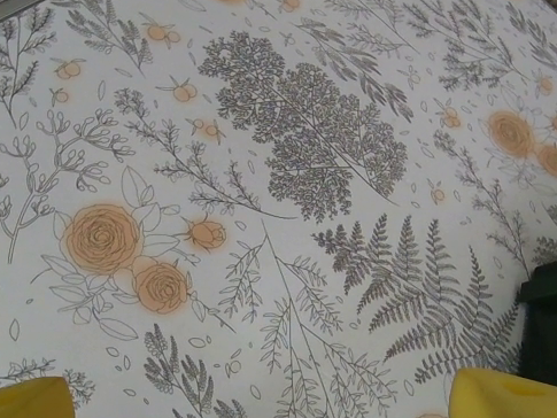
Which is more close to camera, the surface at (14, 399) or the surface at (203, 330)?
The surface at (14, 399)
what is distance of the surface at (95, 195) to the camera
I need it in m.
About 0.240 meters
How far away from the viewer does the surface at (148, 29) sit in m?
About 0.290 meters
